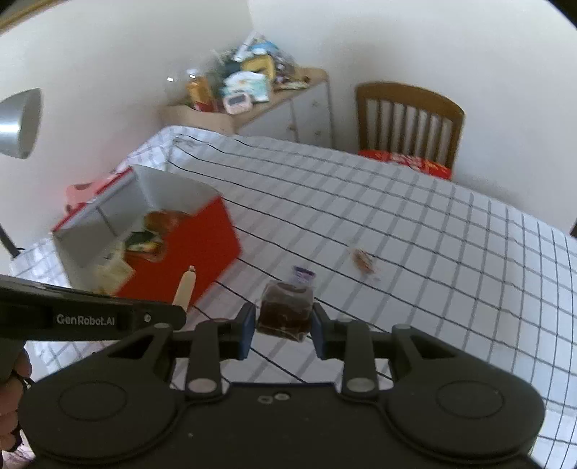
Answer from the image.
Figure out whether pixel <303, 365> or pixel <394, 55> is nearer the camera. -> Comparing pixel <394, 55> and pixel <303, 365>, the smaller distance from the camera belongs to pixel <303, 365>.
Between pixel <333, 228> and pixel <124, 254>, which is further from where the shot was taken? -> Given pixel <124, 254> and pixel <333, 228>, the farther one from the lens is pixel <333, 228>.
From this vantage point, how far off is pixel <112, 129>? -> Pixel <112, 129> is at a depth of 67.1 centimeters.
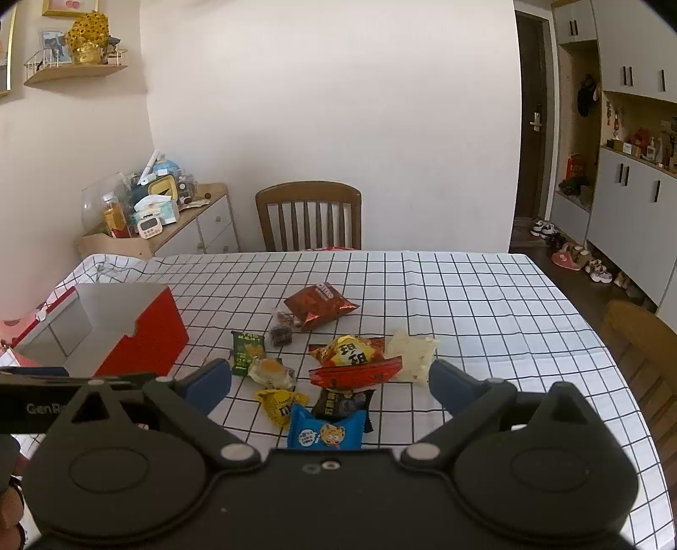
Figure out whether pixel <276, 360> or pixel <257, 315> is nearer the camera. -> Comparing pixel <257, 315> and pixel <276, 360>, the smaller distance from the camera belongs to pixel <276, 360>.
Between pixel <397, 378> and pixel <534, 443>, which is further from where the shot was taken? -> Given pixel <534, 443> and pixel <397, 378>, the farther one from the lens is pixel <397, 378>.
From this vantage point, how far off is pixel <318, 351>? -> Pixel <318, 351> is at a depth of 41.1 centimeters.
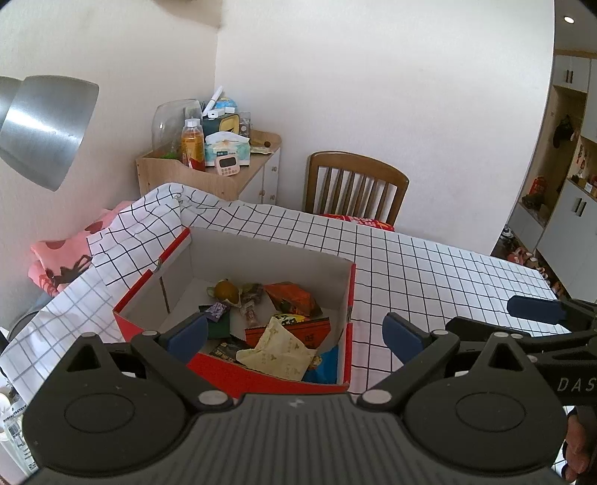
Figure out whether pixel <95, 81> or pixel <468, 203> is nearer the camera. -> Comparing pixel <468, 203> and pixel <95, 81>, the smaller distance from the camera belongs to pixel <95, 81>.
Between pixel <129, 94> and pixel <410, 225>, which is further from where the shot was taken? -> Given pixel <410, 225> and pixel <129, 94>, the farther one from the lens is pixel <410, 225>.
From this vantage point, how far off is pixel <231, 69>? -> Pixel <231, 69> is at a depth of 105.9 centimeters.
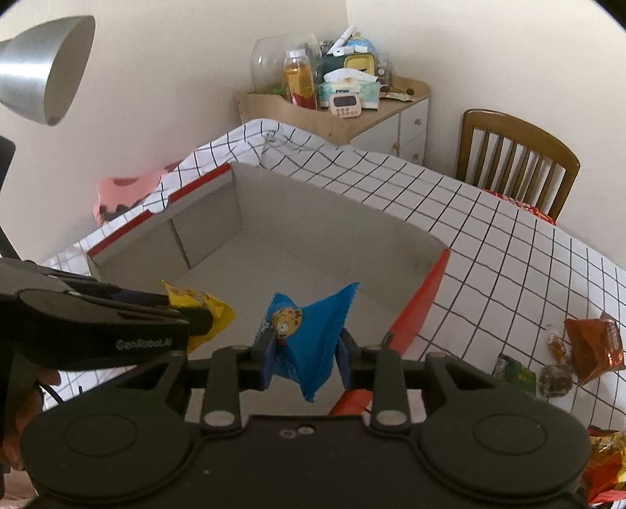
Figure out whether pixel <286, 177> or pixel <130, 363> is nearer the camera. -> Comparing pixel <130, 363> and pixel <286, 177>, the smaller distance from the camera belongs to pixel <130, 363>.
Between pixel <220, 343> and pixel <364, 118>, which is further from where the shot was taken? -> Given pixel <364, 118> and pixel <220, 343>, the farther one from the lens is pixel <364, 118>.
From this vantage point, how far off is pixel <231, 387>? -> Pixel <231, 387> is at a depth of 7.0 centimeters.
